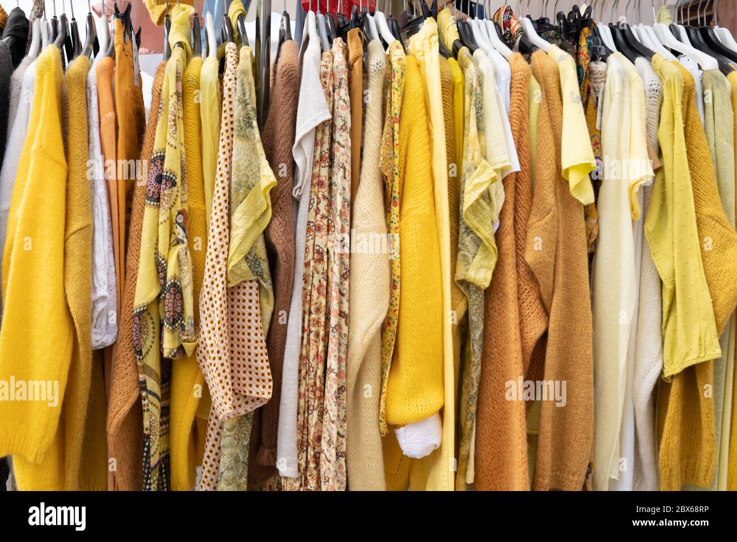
Longest visible extent of the white cotton top at (302, 192), in inches? Round it. Answer: 26
What's the z-distance of the brown knit sweater at (278, 253) from the camera, in inches? Round it. Answer: 34
